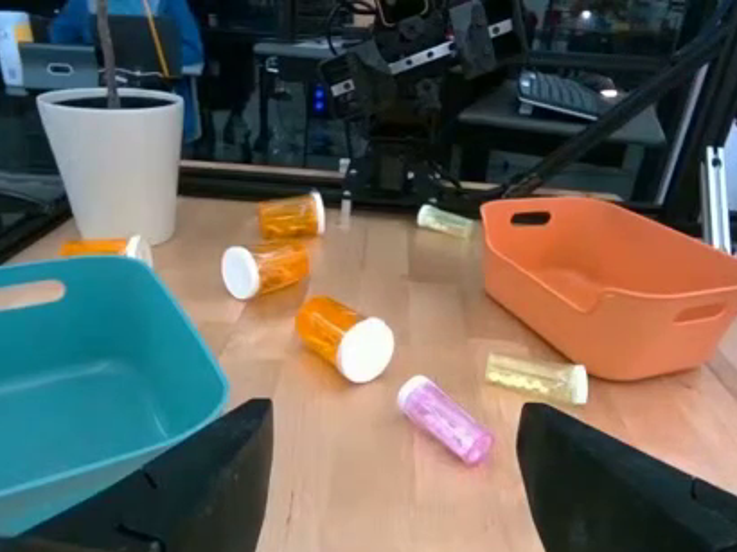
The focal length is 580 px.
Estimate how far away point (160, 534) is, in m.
0.060
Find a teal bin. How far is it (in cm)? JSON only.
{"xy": [47, 392], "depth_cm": 38.6}
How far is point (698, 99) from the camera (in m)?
0.693
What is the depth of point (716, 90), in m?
0.675
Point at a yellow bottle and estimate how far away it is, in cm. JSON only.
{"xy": [347, 335], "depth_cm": 41.0}
